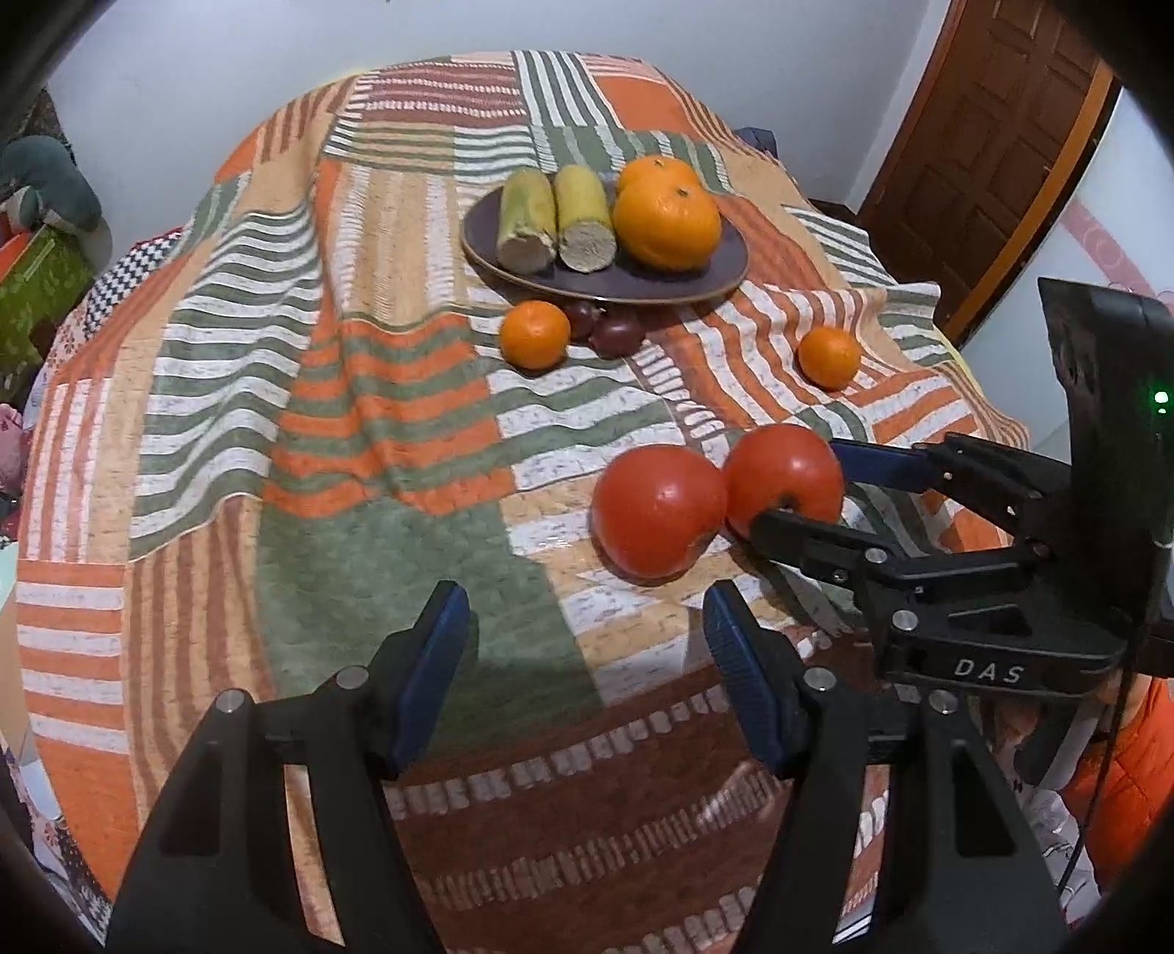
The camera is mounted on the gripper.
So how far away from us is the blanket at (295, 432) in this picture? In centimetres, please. 17.9 centimetres.
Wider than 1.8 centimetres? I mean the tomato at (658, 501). Yes.
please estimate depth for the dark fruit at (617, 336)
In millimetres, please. 221 millimetres.
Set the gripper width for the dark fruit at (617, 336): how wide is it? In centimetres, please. 2.9 centimetres.
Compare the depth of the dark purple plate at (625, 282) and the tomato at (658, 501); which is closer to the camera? The tomato.
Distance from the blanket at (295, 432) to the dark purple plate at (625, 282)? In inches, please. 7.9 inches.
